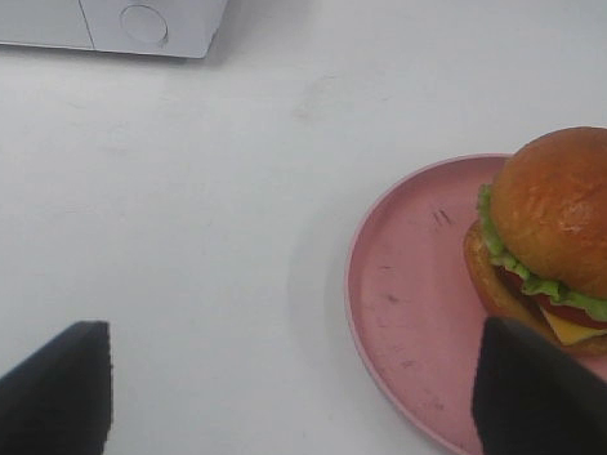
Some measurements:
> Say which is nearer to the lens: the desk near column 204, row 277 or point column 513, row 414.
point column 513, row 414
